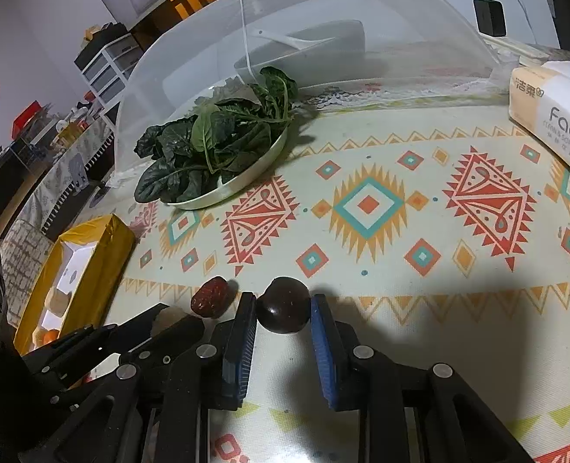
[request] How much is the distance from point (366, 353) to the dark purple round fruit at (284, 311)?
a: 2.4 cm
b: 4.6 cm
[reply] b
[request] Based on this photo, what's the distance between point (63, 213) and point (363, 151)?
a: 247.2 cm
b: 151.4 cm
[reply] b
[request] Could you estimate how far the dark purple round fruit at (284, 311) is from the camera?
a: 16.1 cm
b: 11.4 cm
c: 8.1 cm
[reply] b
